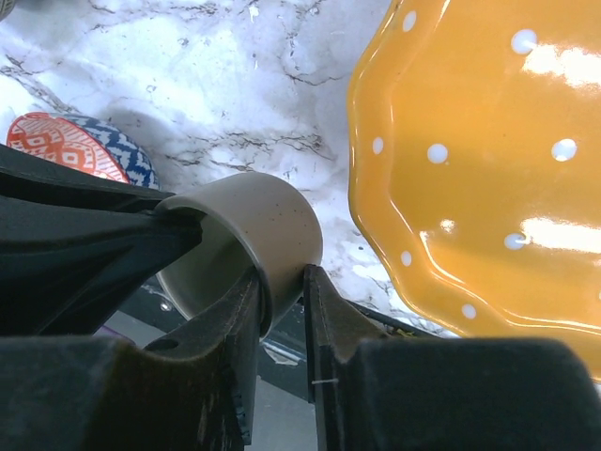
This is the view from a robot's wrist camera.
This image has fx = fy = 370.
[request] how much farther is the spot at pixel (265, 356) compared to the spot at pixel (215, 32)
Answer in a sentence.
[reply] That's about 0.142 m.
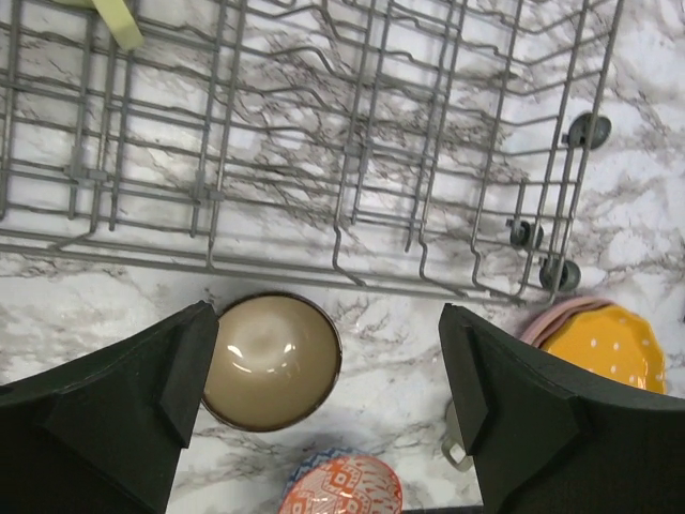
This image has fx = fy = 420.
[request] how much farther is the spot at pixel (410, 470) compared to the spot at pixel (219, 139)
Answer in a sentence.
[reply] That's about 0.122 m.
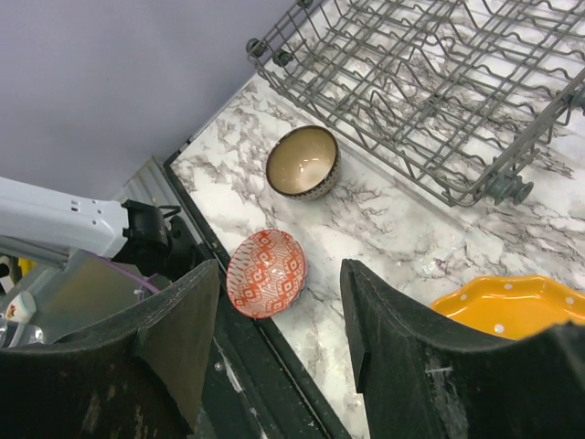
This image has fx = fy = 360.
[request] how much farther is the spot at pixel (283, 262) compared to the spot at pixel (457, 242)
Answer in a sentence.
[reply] That's about 0.084 m.
